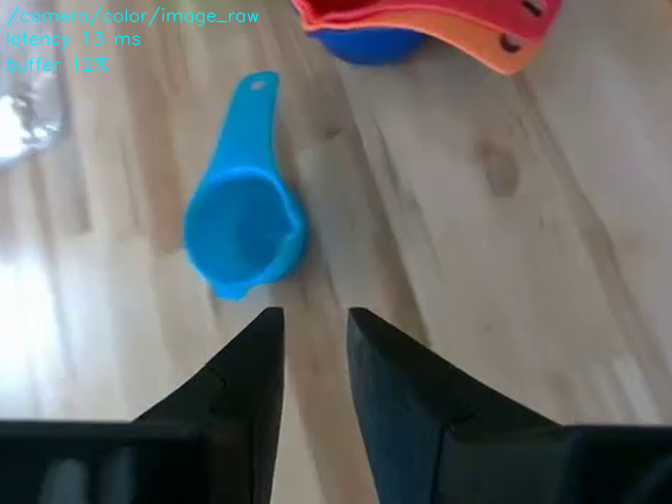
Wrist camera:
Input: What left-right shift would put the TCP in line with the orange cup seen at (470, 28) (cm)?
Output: right: 7.8 cm
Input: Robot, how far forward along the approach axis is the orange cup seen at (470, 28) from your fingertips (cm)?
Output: 14.0 cm
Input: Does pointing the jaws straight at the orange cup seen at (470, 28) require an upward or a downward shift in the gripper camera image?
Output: up
